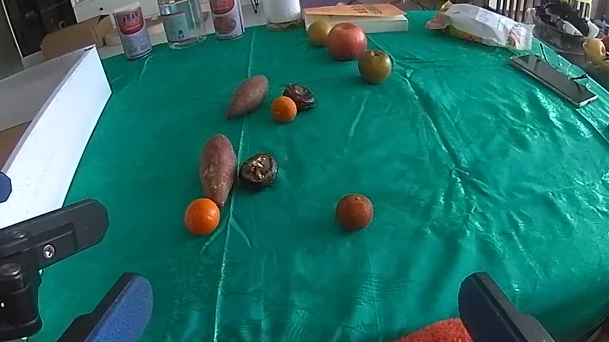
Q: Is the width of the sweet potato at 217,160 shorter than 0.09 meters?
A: Yes.
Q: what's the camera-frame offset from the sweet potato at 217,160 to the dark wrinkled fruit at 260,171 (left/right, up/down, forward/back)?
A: 0.043 meters right, 0.010 meters down, 0.001 meters forward.
